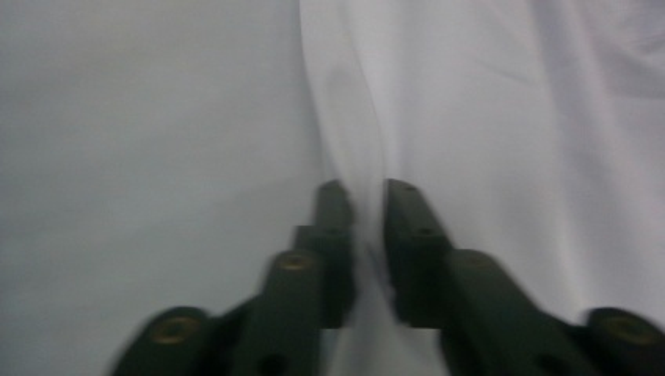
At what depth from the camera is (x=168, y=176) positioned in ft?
0.370

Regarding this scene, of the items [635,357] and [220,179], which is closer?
[635,357]

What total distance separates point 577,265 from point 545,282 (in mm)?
24

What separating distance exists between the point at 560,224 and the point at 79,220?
0.165 m

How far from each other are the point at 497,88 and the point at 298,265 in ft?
0.362

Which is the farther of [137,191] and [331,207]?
[137,191]

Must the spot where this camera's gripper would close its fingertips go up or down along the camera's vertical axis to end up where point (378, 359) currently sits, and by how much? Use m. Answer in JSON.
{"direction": "down", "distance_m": 0.038}

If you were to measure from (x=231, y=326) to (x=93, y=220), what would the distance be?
0.247 feet

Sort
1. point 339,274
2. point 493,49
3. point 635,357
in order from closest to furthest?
point 635,357 → point 339,274 → point 493,49

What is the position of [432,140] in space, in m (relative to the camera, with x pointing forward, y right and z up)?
(0.109, 0.032, 0.015)

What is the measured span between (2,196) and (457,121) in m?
0.149

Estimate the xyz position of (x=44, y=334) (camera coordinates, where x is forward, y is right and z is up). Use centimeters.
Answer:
(10.0, -8.5, -4.3)

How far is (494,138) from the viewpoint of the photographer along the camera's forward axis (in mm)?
128

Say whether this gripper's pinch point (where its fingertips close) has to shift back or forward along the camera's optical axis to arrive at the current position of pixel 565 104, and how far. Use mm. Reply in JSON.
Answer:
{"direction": "forward", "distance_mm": 20}

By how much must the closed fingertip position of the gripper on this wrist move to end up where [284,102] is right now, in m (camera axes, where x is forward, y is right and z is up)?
(0.009, -0.027, 0.038)

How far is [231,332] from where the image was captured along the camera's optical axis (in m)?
0.061

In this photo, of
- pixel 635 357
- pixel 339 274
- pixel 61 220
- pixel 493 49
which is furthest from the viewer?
pixel 493 49

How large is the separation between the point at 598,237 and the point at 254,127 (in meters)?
0.131

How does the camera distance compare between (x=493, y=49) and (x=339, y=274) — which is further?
(x=493, y=49)

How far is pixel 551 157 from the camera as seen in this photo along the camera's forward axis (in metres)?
0.128

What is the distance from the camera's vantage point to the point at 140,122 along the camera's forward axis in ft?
0.378

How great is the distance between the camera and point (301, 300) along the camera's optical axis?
2.37 inches

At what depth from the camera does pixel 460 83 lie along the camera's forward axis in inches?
4.89

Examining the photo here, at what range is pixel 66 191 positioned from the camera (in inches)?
4.26

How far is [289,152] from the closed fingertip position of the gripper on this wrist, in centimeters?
3.2

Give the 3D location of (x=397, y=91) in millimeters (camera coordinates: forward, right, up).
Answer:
(113, 21, 32)

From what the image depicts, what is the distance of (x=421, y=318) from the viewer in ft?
0.252
